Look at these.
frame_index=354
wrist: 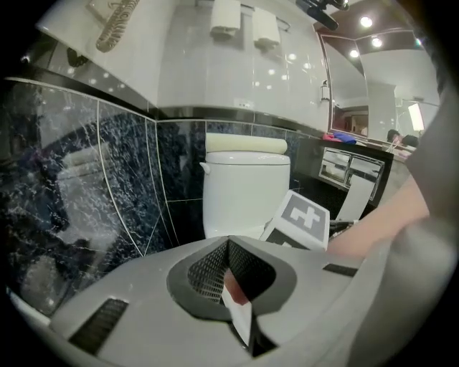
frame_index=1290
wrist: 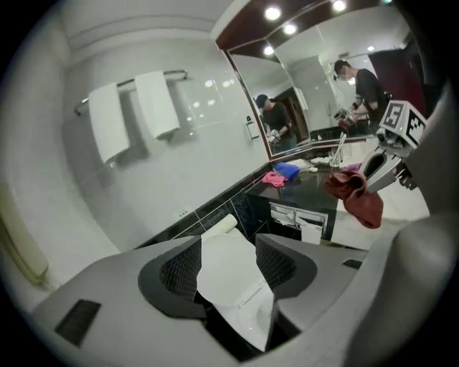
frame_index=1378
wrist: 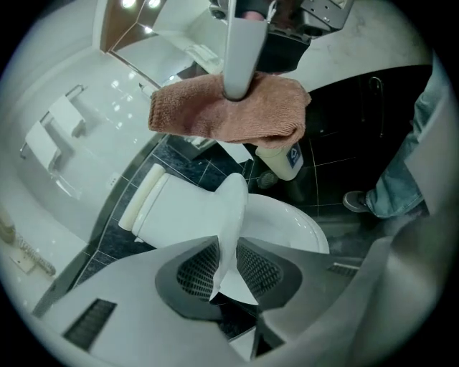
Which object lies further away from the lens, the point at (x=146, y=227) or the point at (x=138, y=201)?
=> point at (x=138, y=201)
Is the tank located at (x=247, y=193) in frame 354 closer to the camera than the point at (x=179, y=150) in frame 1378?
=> yes
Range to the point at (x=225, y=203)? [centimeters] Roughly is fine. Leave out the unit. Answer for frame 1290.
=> 66
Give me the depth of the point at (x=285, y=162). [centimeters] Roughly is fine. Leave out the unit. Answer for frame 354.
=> 41
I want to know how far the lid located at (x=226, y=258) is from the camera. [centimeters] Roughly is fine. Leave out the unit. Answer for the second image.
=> 45
